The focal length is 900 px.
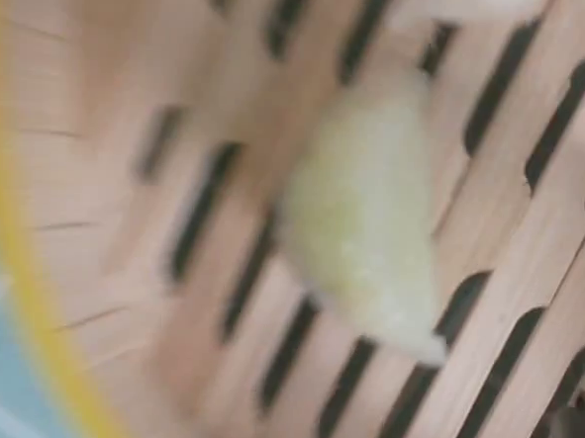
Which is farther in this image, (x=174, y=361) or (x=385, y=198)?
(x=174, y=361)

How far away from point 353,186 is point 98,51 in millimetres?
53

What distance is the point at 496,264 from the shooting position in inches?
6.80

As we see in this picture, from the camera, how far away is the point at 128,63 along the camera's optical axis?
17.2 centimetres

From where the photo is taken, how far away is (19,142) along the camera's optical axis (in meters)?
0.16

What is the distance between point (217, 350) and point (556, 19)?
0.09m

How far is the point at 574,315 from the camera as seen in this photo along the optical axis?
0.17m

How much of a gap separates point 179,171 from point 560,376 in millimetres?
85

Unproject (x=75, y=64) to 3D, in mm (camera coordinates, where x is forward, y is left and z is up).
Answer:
(169, 38, 28)

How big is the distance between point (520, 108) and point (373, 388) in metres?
0.06

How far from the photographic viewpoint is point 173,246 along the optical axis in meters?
0.18

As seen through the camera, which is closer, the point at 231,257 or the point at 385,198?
the point at 385,198

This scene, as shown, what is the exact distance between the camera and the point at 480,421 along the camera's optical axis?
0.582 ft

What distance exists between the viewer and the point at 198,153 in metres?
0.18

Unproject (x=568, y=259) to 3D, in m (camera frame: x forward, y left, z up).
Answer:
(0.170, -0.054, -0.008)

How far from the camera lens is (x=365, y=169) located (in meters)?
0.16

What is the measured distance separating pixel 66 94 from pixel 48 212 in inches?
0.85

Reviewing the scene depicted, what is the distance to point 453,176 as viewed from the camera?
171mm

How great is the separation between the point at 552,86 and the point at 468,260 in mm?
37

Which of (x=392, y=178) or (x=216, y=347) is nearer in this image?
(x=392, y=178)

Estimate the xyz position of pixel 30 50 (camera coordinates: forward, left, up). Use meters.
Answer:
(0.162, 0.044, 0.029)
